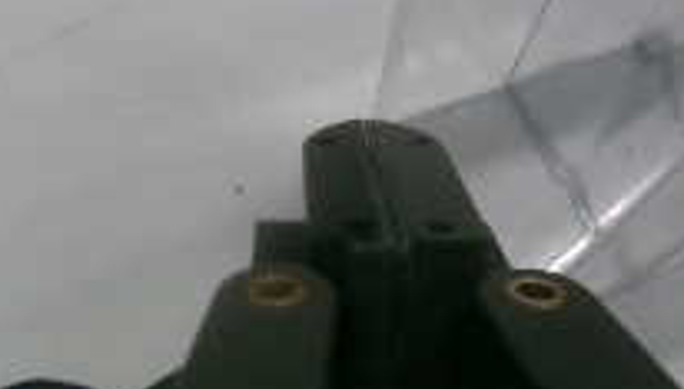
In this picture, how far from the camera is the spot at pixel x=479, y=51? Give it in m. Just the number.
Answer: 0.190
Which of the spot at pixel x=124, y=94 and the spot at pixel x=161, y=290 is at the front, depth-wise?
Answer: spot at pixel x=161, y=290
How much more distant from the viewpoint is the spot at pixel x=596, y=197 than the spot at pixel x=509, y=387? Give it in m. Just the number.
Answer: 0.098
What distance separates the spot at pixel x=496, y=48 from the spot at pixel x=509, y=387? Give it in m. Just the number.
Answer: 0.134
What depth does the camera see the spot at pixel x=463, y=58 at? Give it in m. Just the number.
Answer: 0.189
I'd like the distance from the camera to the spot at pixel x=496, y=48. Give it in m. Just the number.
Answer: 0.192
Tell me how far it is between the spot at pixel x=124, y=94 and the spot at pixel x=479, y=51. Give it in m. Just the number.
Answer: 0.090
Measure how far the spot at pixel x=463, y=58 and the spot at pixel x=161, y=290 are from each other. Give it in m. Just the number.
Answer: 0.097
